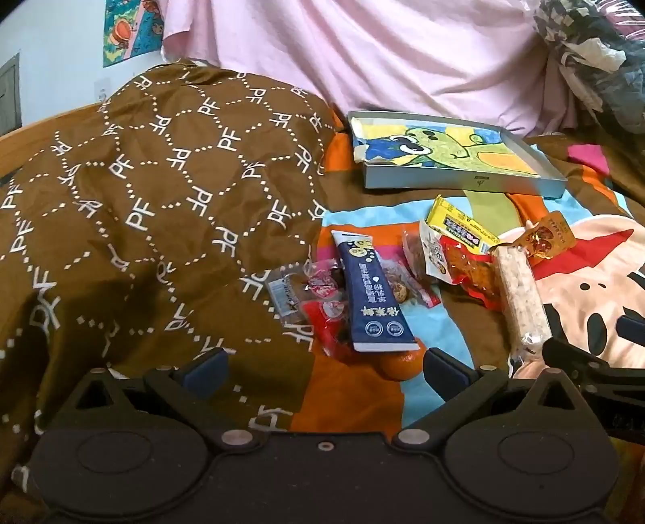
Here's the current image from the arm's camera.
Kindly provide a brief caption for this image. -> Assorted snacks on patterned bedding
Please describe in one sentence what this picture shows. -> A black gripper is positioned before a bed with brown patterned bedding, on which lie several packaged snacks and a shallow box decorated with a cartoon.
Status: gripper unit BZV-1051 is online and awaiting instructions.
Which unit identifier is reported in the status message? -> The reported unit identifier is BZV-1051.
nearer the camera? the spot at column 121, row 294 or the blue pack at column 373, row 296 -> spot at column 121, row 294
Depth to the orange at column 401, row 363, please. Use centimetres. Just the number. -> 21.1
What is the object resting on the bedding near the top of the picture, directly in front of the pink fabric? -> It is a shallow grey-edged box with a colourful cartoon picture inside.
